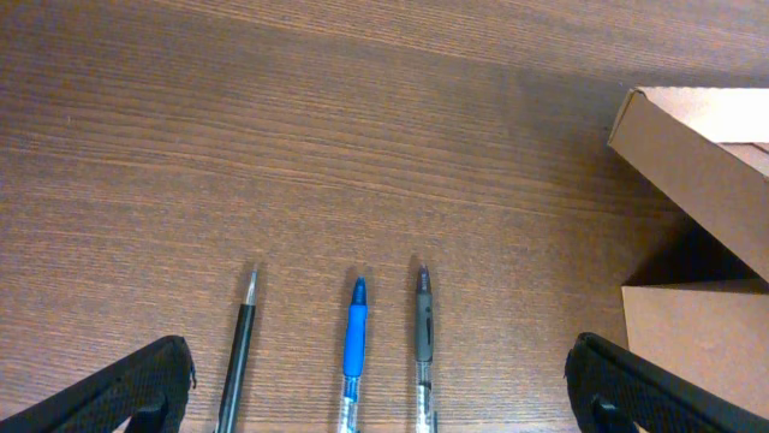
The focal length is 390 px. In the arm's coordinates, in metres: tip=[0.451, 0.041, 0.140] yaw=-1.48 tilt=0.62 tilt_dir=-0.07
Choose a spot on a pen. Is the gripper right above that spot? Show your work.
Pen: pixel (358, 308)
Where the gripper would land: (357, 310)
Error right in the image ~ 0.001 m
Error up in the image ~ 0.001 m
Image right, in the arm's axes = (cos(yaw), sin(yaw)) = (cos(-1.48), sin(-1.48)) = (0.091, -0.996)
Image up, in the arm's axes = (-sin(yaw), cos(yaw)) = (0.996, 0.091)
Move = error right * image right + error up * image up = 0.001 * (0.091, -0.996) + 0.001 * (0.996, 0.091) = (0.001, -0.001) m
Goal = tip + move = (0.451, 0.041) + (0.001, -0.001) = (0.452, 0.040) m
Length of the move = sqrt(0.001**2 + (-0.001)**2) = 0.001 m
Lined up (within 0.02 m)? 0.001 < 0.02, so yes
